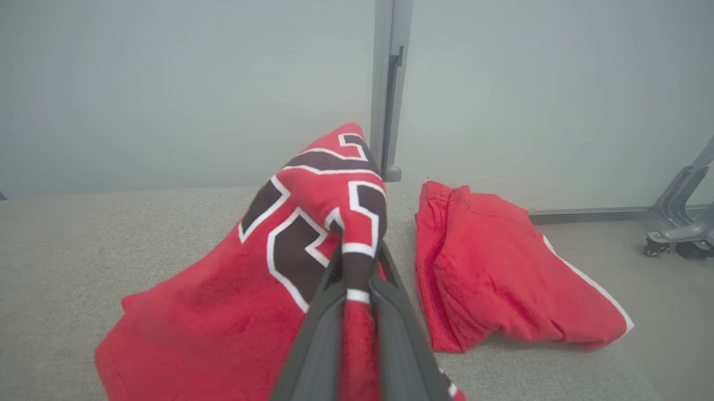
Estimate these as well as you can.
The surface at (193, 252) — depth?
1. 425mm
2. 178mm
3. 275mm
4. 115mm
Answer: 3
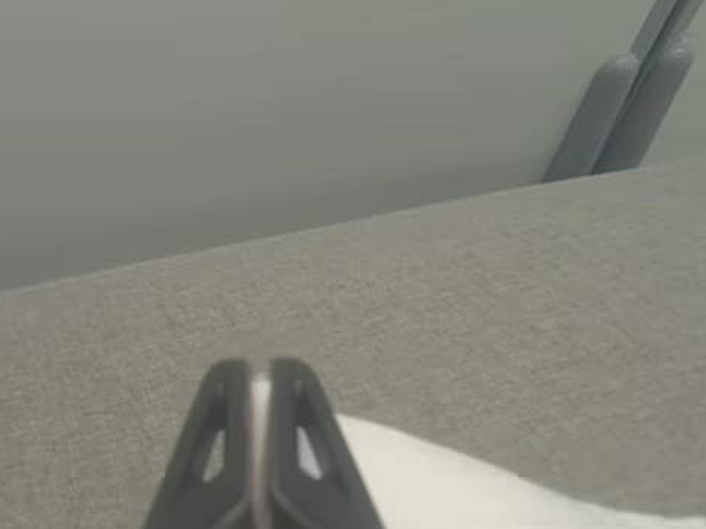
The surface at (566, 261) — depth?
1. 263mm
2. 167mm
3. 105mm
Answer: 1
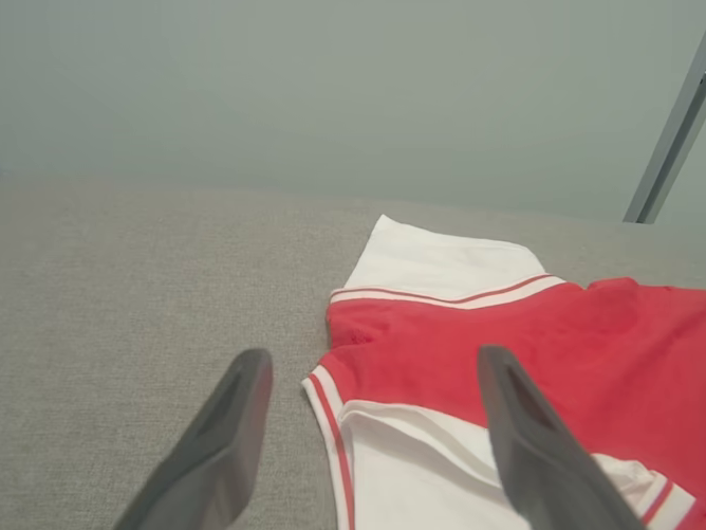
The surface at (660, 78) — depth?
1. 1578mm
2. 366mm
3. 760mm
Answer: 3
